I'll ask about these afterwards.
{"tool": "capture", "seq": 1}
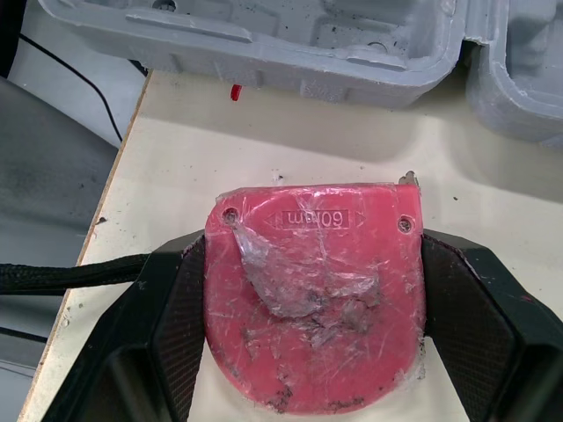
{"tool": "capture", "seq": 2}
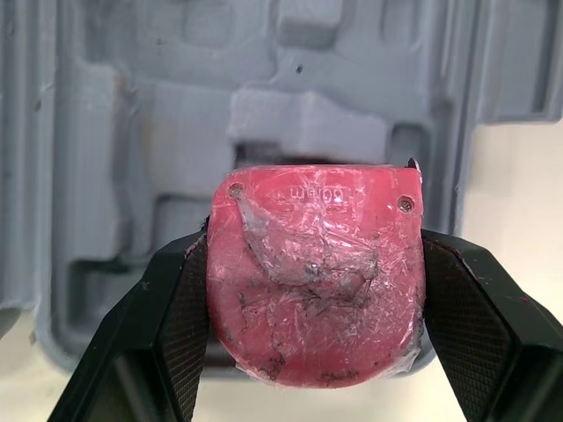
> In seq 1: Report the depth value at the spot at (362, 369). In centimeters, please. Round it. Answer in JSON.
{"answer_cm": 8}
